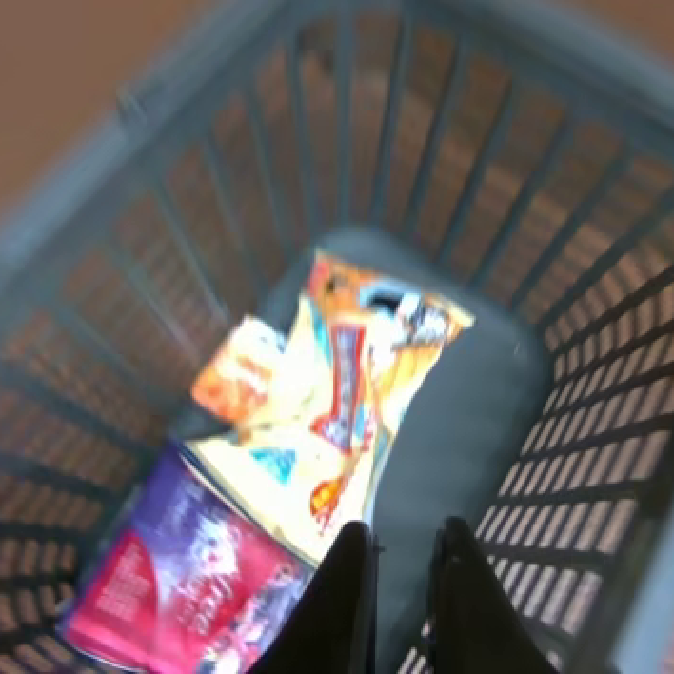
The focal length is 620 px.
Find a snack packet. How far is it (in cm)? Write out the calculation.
Pixel: (296, 465)
Edges: (252, 517), (412, 285)
Size in the image = sqrt((412 - 252)^2 + (517 - 285)^2) = 282 px
True size ≈ 21.9 cm
Depth = focal length * true size / size in the image = 620 * 21.9 / 282 = 48.1 cm
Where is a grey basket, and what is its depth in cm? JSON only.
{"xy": [442, 115], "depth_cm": 37.8}
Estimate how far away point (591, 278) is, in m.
0.41
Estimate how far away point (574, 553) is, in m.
0.28
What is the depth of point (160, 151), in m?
0.28
